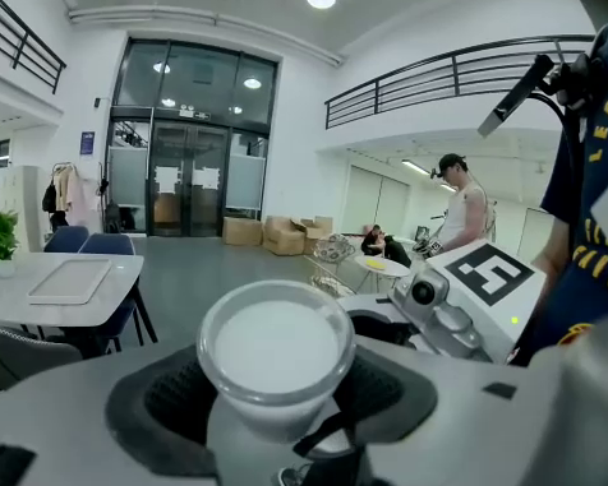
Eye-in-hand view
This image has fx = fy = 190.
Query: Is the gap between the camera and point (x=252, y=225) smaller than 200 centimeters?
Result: no
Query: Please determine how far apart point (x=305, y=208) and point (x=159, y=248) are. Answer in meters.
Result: around 3.465 meters
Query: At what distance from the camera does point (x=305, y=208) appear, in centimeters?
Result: around 488.6 centimeters
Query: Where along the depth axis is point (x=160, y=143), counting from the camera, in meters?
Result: around 2.996 meters
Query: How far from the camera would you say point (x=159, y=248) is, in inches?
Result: around 115.3 inches
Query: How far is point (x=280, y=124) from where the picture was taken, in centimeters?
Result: around 397.4 centimeters
